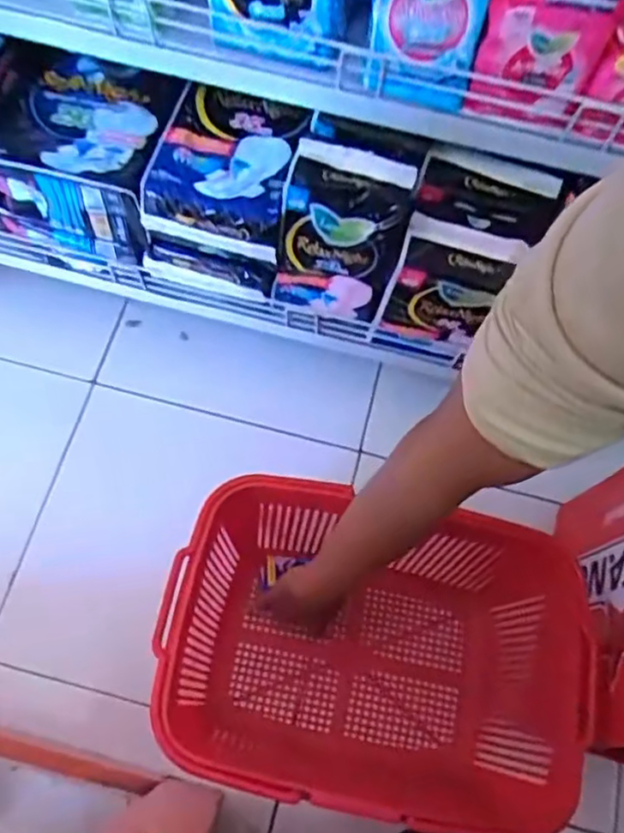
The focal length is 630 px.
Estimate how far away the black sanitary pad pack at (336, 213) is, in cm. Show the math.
Edge pixels: (361, 126), (328, 317)
Actual size ~ 21.2 cm
Size in pixels = sqrt((361 - 328)**2 + (317 - 126)**2) = 194 px
Distance = focal length * actual size / size in pixels = 630 * 21.2 / 194 = 68.8 cm
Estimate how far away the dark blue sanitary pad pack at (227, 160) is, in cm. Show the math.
Edge pixels: (241, 93), (205, 231)
Actual size ~ 15.3 cm
Size in pixels = sqrt((241 - 205)**2 + (231 - 93)**2) = 143 px
Distance = focal length * actual size / size in pixels = 630 * 15.3 / 143 = 67.4 cm
